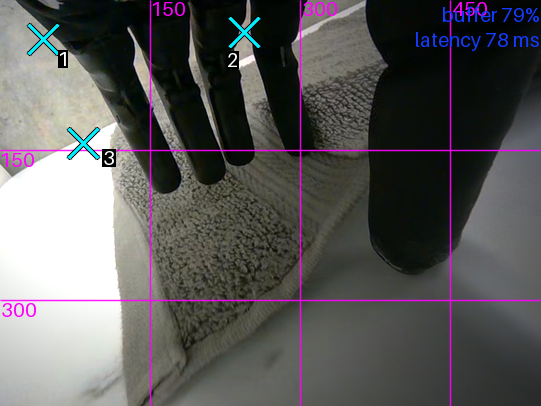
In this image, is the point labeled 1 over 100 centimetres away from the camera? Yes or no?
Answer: No.
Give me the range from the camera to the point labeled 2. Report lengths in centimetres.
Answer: Approximately 58.8 centimetres.
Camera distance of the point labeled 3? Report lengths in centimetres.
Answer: Approximately 55.8 centimetres.
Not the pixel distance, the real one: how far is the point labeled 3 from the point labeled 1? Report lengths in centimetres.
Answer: Approximately 16.3 centimetres.
